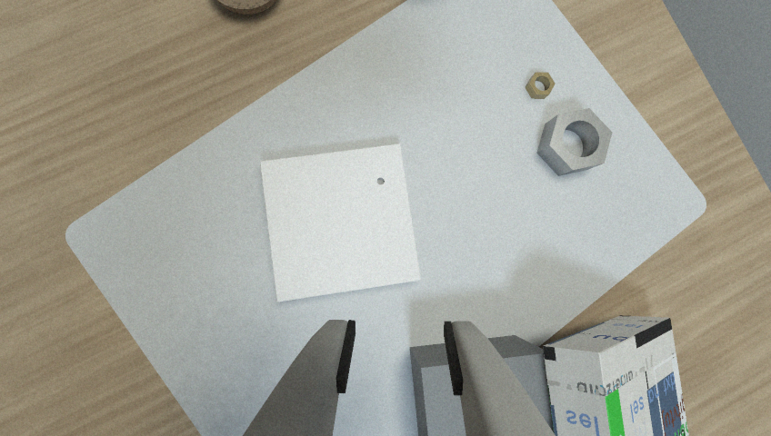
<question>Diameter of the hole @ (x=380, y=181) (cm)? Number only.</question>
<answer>0.5</answer>
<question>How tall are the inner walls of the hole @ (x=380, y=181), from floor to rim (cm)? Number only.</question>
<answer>0.7</answer>
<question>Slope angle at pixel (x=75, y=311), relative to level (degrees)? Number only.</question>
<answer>0</answer>
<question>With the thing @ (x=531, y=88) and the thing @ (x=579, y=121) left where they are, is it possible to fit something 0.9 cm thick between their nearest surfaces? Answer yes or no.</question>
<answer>Yes.</answer>
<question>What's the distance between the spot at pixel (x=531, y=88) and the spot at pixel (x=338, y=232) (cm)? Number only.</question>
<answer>16.7</answer>
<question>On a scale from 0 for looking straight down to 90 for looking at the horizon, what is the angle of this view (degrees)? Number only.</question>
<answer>6</answer>
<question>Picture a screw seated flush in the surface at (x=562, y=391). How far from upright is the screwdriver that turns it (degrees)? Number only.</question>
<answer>55</answer>
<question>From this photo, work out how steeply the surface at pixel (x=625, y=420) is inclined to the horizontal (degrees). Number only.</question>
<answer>35</answer>
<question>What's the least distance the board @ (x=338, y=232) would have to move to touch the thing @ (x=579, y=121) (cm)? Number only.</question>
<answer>9.7</answer>
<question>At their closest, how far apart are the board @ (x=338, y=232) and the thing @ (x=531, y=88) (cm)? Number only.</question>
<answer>10.2</answer>
